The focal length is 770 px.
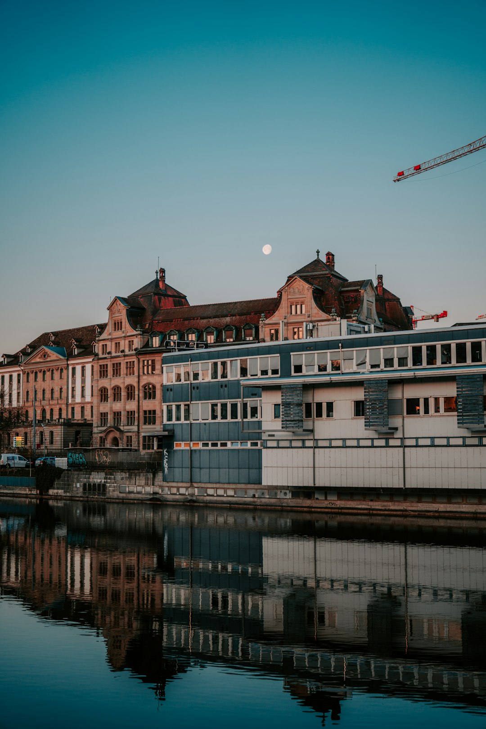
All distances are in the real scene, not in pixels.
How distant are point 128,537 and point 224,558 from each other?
12.2m

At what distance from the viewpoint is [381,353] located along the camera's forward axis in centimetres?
6184

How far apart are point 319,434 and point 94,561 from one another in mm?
27714

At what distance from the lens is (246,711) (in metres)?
18.8

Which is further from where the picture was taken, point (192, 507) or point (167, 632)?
point (192, 507)

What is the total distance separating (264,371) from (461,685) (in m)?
50.7

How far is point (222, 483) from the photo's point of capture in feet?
237

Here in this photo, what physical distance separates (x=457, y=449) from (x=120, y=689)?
42556mm

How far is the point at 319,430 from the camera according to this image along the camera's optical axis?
65125 mm

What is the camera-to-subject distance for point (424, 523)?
185 feet

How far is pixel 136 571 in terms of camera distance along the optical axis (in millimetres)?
38375

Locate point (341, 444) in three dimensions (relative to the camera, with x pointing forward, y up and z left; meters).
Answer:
(63.78, -6.61, -8.18)

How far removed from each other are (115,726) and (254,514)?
155 ft

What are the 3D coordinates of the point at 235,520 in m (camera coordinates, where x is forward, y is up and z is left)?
(59.78, -12.14, 0.58)

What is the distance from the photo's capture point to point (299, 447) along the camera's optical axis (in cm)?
6650

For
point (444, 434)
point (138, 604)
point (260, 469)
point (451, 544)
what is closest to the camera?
point (138, 604)

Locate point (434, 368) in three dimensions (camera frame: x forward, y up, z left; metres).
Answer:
(59.03, -0.29, -14.71)

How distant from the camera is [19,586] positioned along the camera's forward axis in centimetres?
3538

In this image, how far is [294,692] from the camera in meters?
20.3

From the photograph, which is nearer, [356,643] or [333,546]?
[356,643]

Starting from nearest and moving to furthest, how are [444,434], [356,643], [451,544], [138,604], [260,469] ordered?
[356,643] → [138,604] → [451,544] → [444,434] → [260,469]

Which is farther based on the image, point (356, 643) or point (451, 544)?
point (451, 544)

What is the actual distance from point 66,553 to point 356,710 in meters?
29.8
